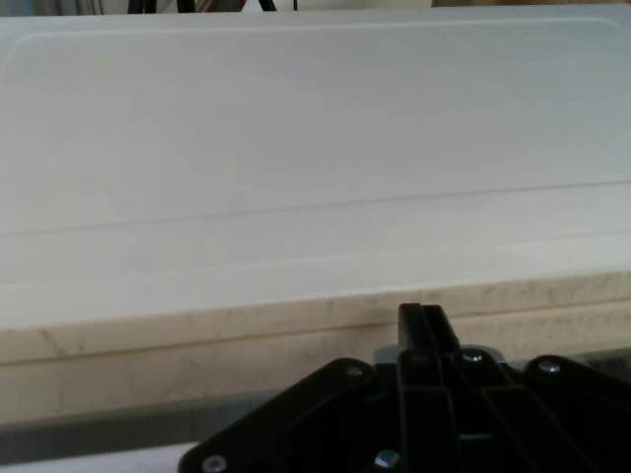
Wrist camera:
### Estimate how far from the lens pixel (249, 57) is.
40.2 centimeters.

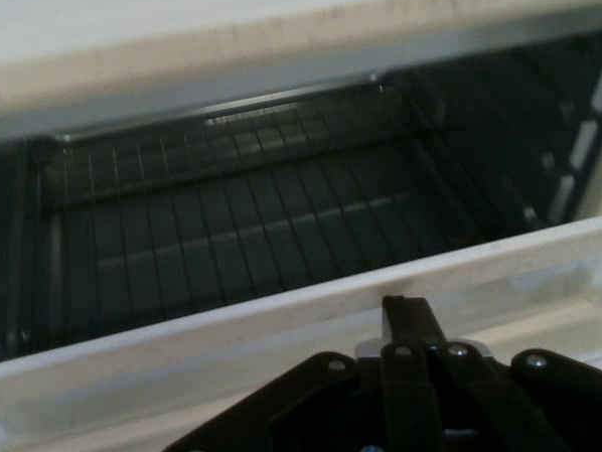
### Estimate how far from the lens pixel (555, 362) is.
13.4 centimeters.

